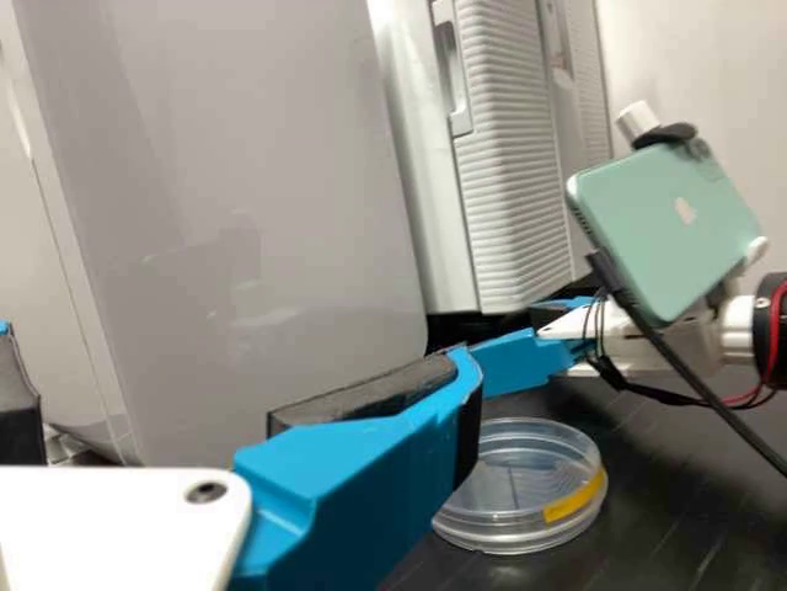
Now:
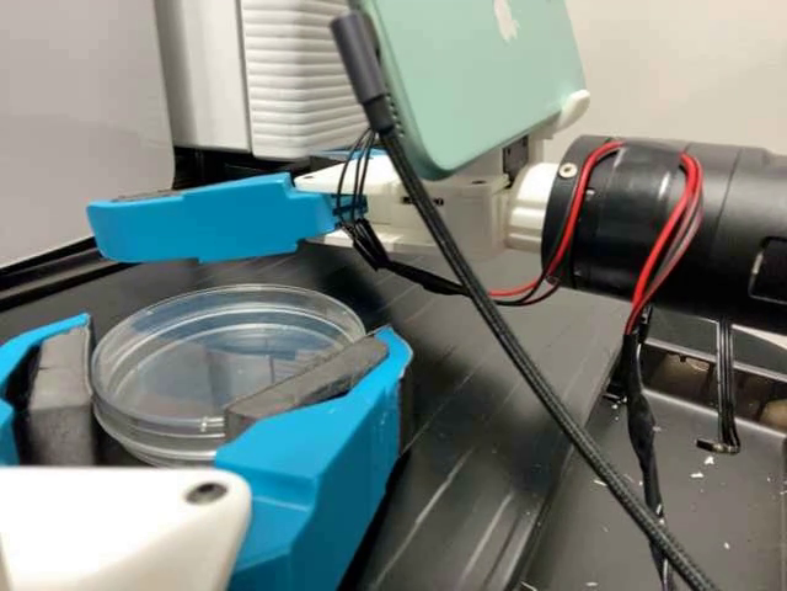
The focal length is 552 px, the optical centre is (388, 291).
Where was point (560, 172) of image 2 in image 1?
[755, 305]
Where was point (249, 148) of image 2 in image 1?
[478, 308]
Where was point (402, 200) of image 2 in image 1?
[626, 337]
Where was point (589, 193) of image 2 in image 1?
[783, 318]
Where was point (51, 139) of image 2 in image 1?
[355, 324]
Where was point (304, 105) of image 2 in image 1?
[519, 270]
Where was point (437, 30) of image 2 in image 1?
[644, 238]
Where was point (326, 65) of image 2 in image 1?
[532, 238]
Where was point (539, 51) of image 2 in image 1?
[717, 223]
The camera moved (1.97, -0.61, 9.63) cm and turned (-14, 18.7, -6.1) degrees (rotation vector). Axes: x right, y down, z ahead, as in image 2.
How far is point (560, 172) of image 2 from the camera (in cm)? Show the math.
Match in image 1: (755, 305)
Lens distortion: small
Corrected for the turn = (755, 305) rotated by (14, -18.7, 6.1) degrees = (542, 201)
Disparity in y = 201 − 172 = 29 px
Pixels from centre = 201 − 291 = -90 px
Depth = (focal length × move down − pixels from centre × move ahead) ÷ disparity = (552 × (-0.61) − (-90) × 9.63) ÷ 29 = (-336.72 − (-866.7)) ÷ 29 = 529.98 ÷ 29 = 18.3 cm
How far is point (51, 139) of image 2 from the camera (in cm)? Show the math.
Match in image 1: (355, 324)
Lens distortion: small
Corrected for the turn = (355, 324) rotated by (14, -18.7, 6.1) degrees = (165, 170)
Disparity in x = 165 − 51 = 114 px
Pixels from centre = 165 − 388 = -223 px
Depth = (focal length × move right − pixels from centre × move ahead) ÷ disparity = (552 × 1.97 − (-223) × 9.63) ÷ 114 = (1087.44 − (-2147.49)) ÷ 114 = 3234.93 ÷ 114 = 28.4 cm
